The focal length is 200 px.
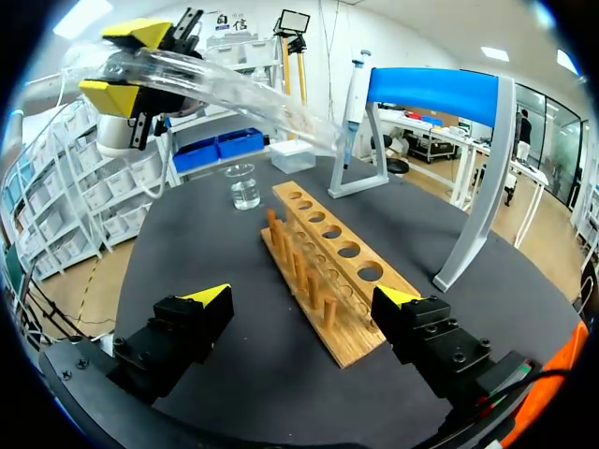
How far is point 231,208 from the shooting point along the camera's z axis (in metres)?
0.424

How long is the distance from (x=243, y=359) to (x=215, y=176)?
23.04 inches

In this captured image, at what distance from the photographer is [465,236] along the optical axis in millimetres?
170

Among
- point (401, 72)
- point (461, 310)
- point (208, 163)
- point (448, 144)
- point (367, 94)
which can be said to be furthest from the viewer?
point (448, 144)

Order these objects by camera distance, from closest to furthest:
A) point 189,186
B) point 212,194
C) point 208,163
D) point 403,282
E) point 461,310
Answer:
1. point 403,282
2. point 461,310
3. point 212,194
4. point 189,186
5. point 208,163

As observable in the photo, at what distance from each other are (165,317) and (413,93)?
13.30 inches

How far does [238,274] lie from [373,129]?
0.384 meters

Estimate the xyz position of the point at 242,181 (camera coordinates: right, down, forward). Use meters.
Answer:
(-0.120, -0.074, 0.374)

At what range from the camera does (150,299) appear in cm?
22.0

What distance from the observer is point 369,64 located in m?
0.248

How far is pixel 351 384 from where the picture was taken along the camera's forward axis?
0.437 feet

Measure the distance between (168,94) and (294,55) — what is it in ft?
7.959

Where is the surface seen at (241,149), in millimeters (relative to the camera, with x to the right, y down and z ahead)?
(-550, -610, 1611)

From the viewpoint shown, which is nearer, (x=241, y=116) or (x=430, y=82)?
(x=430, y=82)

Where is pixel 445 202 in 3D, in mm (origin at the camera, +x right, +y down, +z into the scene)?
(326, -36, 369)

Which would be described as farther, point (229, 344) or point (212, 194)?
point (212, 194)

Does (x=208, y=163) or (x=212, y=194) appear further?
(x=208, y=163)

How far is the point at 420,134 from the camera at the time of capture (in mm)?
2572

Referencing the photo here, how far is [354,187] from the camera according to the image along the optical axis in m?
0.427

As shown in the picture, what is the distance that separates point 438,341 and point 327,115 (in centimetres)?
272.9

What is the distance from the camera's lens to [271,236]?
0.284 metres

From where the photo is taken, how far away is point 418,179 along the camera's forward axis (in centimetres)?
220.4

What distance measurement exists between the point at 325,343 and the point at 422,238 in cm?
23.3
